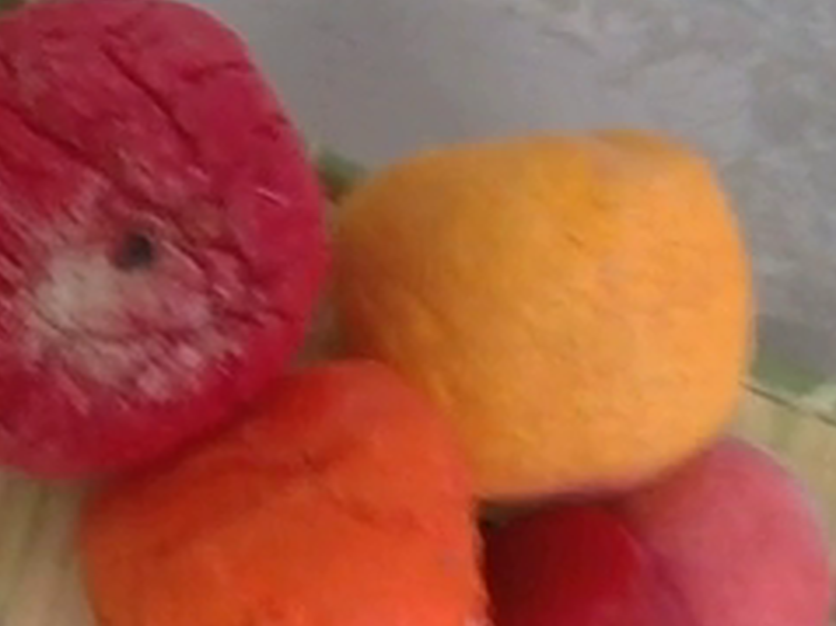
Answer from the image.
Prompt: To help someone find the red fruit at (75, 197), should I tell them to look right of the orange fruit at (554, 281) in the image?
Response: No

Prompt: If you removed whichever of the red fruit at (75, 197) or the orange fruit at (554, 281) is further right in the image, which would remain?
Response: The red fruit

